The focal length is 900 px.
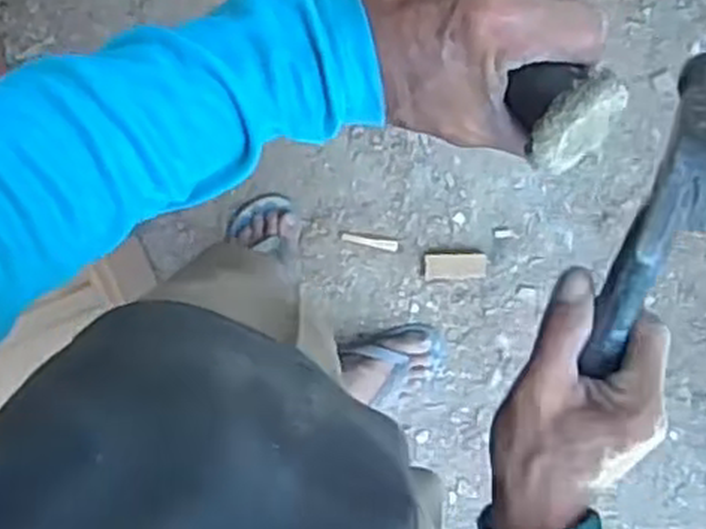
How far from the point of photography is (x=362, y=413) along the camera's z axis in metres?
0.630

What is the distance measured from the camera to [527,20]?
0.348 metres

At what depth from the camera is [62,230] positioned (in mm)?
350

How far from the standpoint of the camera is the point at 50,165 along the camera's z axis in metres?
0.339

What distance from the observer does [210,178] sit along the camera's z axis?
1.265ft

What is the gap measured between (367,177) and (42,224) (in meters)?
1.012

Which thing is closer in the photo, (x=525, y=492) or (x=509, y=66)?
(x=509, y=66)

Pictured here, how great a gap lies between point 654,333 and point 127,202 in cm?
25.9

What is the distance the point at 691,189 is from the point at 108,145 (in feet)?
0.745

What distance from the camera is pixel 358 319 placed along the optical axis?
135.6 cm

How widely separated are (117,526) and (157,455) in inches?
3.67

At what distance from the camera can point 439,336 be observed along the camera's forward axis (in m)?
1.372

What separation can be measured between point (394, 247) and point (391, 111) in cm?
96.4

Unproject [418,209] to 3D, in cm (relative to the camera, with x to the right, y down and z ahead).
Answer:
(10.2, -8.3, 135.0)

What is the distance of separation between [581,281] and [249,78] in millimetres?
196

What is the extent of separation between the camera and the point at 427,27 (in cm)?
36.0

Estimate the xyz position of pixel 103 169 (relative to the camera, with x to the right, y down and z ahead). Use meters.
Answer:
(-0.093, -0.036, 0.349)

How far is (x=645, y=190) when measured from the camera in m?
1.355

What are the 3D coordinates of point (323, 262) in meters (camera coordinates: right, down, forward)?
(-0.039, -0.003, 1.346)
